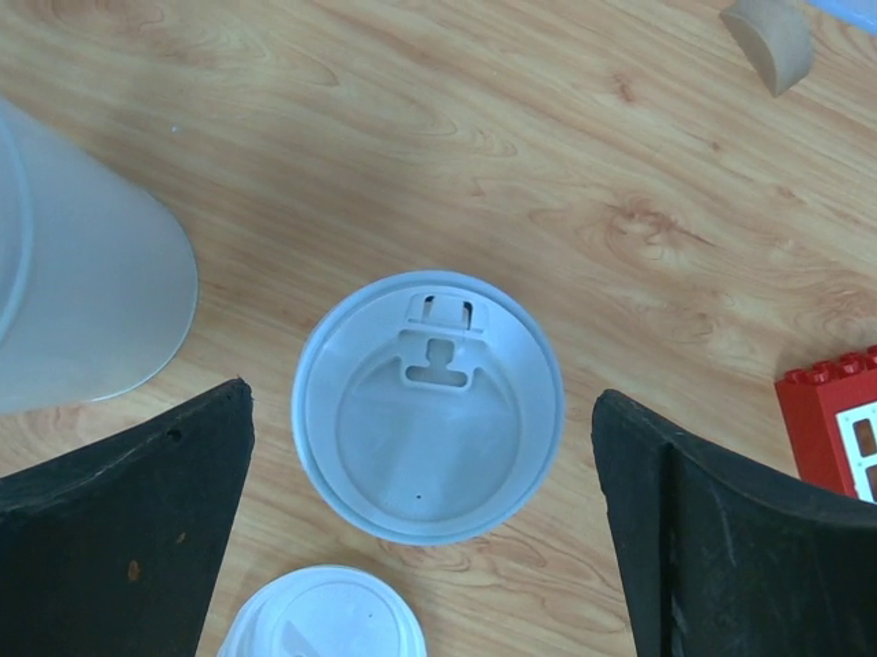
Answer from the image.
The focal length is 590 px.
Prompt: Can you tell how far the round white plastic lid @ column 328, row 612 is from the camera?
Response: 271 mm.

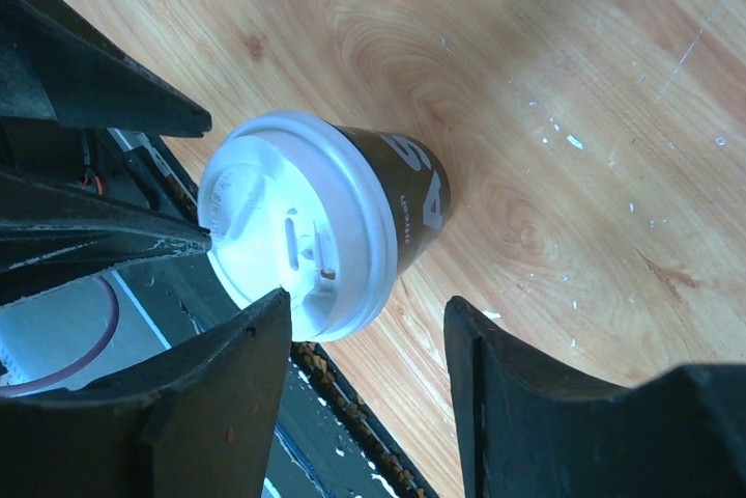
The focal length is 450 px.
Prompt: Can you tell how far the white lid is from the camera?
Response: 153 mm.

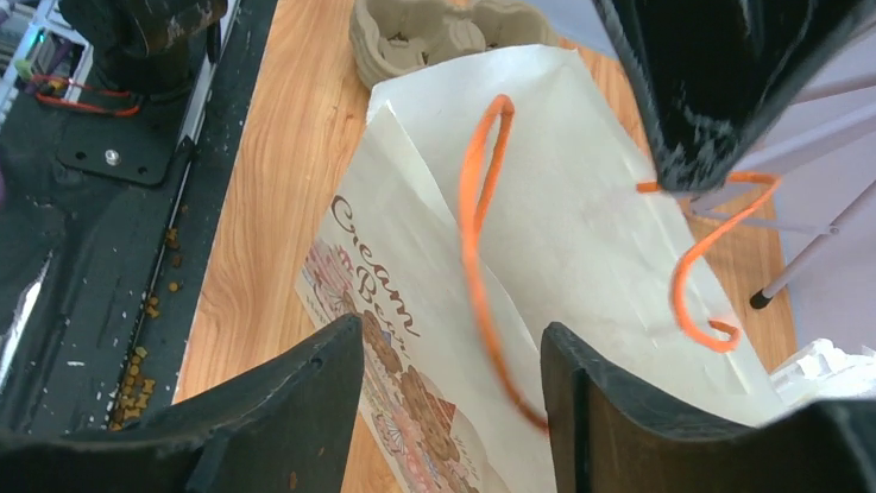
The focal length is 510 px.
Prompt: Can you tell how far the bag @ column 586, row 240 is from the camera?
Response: 291 mm.

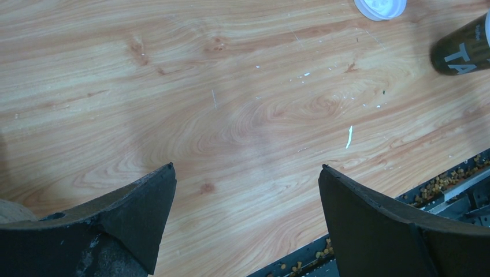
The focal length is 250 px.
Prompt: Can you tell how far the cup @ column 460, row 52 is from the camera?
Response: 367 mm.

